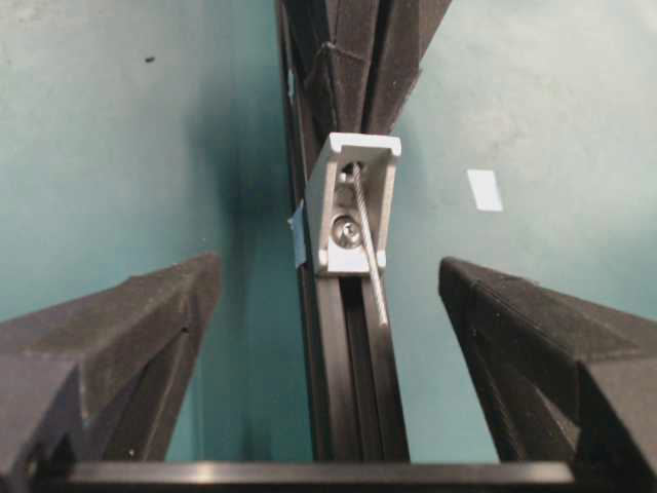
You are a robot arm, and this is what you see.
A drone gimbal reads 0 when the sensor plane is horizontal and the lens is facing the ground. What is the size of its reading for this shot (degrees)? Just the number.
31
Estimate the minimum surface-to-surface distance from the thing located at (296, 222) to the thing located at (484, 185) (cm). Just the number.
7.8
